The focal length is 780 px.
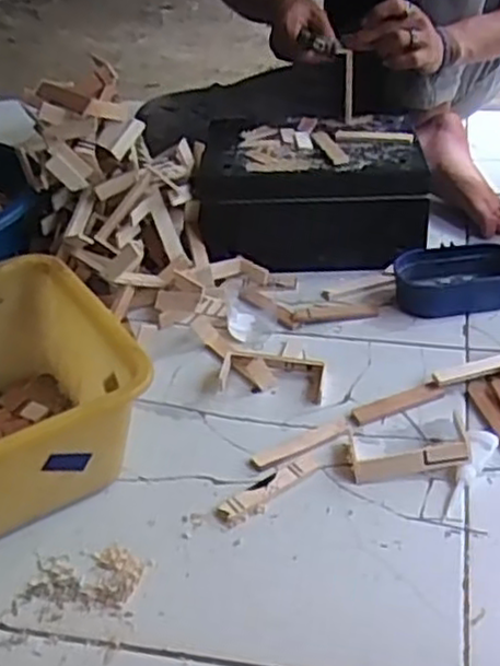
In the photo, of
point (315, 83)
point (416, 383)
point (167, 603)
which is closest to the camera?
point (167, 603)

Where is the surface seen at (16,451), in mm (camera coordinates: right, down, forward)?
(-170, 86, 594)

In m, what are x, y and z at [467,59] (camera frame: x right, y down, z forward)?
(0.305, -0.384, 1.066)

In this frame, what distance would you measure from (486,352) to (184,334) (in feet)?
1.079

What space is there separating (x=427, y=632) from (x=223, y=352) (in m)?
0.380

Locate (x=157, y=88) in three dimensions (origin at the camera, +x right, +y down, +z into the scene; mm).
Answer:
(-257, -678, 2160)

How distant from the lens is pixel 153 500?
0.691 meters

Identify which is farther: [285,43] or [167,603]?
[285,43]

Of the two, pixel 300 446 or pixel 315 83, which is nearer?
pixel 300 446

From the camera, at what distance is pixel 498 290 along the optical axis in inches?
34.54

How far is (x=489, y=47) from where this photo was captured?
3.481 ft

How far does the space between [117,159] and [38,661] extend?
53.9 cm

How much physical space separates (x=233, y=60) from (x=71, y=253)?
154.4 centimetres

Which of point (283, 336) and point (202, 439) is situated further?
point (283, 336)

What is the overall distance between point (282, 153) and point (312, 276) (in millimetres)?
156

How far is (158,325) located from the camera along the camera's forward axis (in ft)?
2.953

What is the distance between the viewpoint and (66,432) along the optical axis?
23.93 inches

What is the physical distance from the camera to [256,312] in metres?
0.899

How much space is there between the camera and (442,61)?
100.9cm

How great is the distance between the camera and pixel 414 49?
952 mm

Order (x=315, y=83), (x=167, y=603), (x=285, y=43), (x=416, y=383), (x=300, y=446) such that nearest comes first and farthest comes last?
(x=167, y=603), (x=300, y=446), (x=416, y=383), (x=285, y=43), (x=315, y=83)

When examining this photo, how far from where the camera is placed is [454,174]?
1059 mm

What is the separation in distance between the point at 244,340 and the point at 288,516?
0.257 metres
